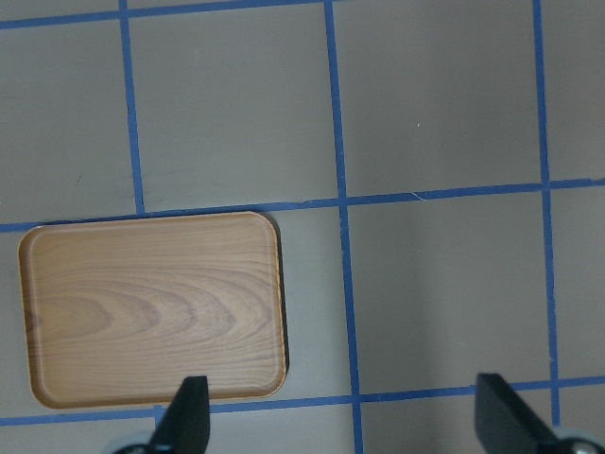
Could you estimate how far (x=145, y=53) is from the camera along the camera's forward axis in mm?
521

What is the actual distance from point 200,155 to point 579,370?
528mm

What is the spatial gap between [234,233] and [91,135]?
0.683 feet

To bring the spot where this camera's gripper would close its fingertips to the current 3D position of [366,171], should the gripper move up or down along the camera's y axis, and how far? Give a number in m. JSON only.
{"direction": "up", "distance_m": 0.126}

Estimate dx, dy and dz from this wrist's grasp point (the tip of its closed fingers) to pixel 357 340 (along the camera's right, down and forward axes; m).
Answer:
(0.052, 0.078, 0.372)

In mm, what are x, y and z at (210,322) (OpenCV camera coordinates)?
(-115, 113, 532)

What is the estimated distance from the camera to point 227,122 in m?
0.524

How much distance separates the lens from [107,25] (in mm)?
520

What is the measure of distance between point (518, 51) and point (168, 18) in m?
0.416

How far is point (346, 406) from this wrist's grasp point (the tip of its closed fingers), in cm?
41.0

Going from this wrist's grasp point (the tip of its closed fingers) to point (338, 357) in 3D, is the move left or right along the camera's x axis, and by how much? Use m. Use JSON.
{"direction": "right", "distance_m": 0.029}

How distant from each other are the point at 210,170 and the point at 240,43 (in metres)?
0.154

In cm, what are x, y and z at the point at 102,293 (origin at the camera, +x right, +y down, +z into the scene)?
(-24.6, 7.9, 53.2)

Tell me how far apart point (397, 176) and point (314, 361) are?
24.6 centimetres

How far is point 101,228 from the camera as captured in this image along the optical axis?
52.9 cm

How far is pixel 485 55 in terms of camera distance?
518 mm

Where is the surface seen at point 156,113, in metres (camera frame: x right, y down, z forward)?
(-0.178, -0.138, 0.524)

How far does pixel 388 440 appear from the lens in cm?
53.7

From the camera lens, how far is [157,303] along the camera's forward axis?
0.532 metres

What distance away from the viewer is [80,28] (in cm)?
52.0

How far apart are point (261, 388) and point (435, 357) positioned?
0.215 meters

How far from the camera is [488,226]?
52.5cm
